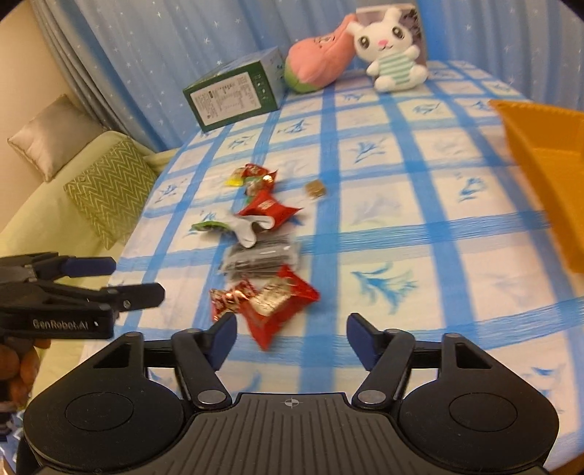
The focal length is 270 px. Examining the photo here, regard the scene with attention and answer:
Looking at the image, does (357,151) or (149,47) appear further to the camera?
(149,47)

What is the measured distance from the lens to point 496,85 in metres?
0.395

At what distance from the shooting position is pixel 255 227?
28.5 centimetres

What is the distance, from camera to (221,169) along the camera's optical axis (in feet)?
1.474

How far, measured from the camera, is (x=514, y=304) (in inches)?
6.70

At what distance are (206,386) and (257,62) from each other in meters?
0.594

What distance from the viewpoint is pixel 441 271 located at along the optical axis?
217 millimetres

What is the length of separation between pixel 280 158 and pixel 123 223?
3.125 ft

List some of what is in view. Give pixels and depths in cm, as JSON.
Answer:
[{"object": "large red foil packet", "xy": [277, 307], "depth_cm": 21.7}, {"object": "small red twisted candy wrapper", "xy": [228, 298], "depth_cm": 25.6}]

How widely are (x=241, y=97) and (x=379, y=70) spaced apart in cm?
30.3

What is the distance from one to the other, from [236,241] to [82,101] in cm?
152.8

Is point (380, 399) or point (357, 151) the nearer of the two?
point (380, 399)

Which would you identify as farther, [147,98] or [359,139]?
[147,98]

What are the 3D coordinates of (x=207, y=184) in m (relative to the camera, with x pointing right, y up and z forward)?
(-0.138, 0.115, 0.434)

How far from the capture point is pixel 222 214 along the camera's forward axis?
1.207 feet

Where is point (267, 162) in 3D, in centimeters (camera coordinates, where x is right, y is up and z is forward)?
(-3.7, 14.4, 41.8)

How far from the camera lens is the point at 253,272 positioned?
26.5 centimetres

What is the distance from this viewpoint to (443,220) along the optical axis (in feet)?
0.815
